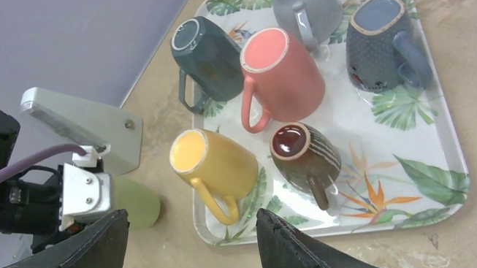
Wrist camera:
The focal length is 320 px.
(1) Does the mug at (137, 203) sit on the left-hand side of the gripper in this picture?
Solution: yes
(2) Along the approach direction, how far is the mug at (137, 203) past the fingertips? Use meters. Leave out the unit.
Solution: 0.191
